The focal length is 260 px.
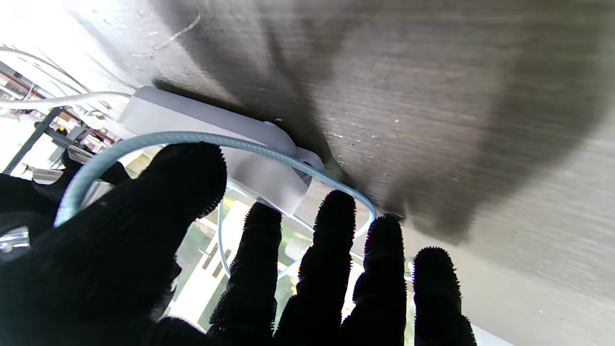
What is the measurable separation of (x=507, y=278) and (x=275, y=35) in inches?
6.06

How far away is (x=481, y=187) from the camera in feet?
0.244

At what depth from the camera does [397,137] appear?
0.243ft

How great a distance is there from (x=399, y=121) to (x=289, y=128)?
51mm

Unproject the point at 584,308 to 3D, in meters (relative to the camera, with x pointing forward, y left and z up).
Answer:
(0.112, -0.124, -0.055)

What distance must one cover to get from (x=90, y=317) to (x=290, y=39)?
0.070 metres

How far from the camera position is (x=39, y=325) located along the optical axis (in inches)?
1.72

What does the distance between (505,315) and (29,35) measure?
1.482 ft

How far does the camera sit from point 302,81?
0.074 m

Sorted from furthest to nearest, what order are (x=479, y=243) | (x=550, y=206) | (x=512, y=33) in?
1. (x=479, y=243)
2. (x=550, y=206)
3. (x=512, y=33)

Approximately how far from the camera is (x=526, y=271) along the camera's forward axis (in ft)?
0.359

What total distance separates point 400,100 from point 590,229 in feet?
0.194

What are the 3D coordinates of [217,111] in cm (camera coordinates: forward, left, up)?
(11.5, 3.6, 3.2)

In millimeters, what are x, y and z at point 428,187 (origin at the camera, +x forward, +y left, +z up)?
(90, -44, -1)

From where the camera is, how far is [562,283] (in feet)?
0.331

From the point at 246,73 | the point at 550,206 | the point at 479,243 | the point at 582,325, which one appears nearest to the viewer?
the point at 550,206

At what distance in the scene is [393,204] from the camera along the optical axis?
4.85 inches

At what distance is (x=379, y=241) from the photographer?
130mm

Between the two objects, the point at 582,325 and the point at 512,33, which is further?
the point at 582,325

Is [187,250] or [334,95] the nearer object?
[334,95]

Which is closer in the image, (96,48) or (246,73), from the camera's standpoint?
(246,73)

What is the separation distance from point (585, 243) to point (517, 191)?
0.089 ft

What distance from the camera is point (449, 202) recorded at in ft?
0.303
